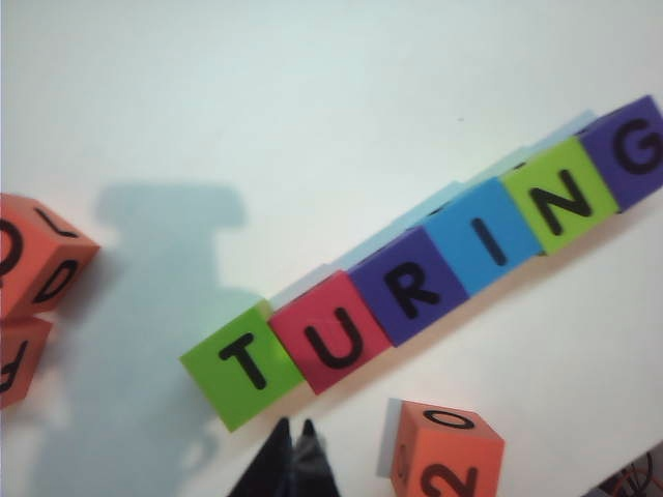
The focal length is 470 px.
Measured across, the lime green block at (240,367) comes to 48 mm.
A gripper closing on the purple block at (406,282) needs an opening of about 48 mm.
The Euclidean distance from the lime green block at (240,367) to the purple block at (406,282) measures 102 mm.
